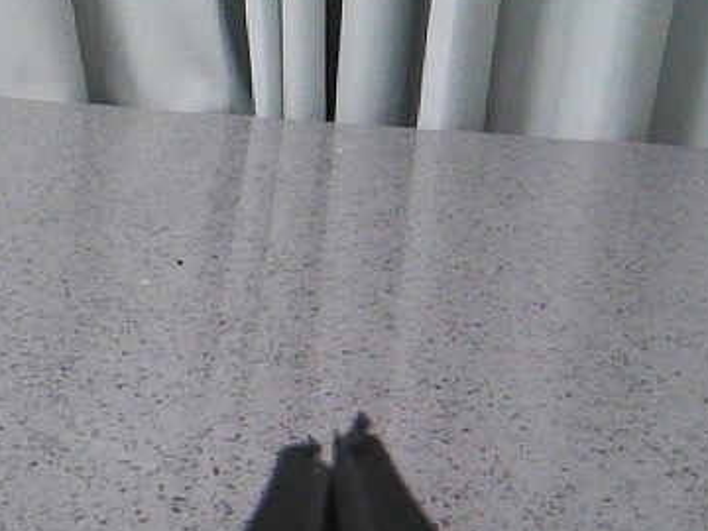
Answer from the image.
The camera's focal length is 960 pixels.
Range to point 242,484? In mm, please. No need to be exact. -> Approx. 278 mm.
Please report the distance between the lens and point 585,46. In mm, please. No need to be exact. -> Approx. 670 mm.
What's the depth of point 417,311 in this frame? In mm, please. No need to be exact. -> Approx. 394 mm.
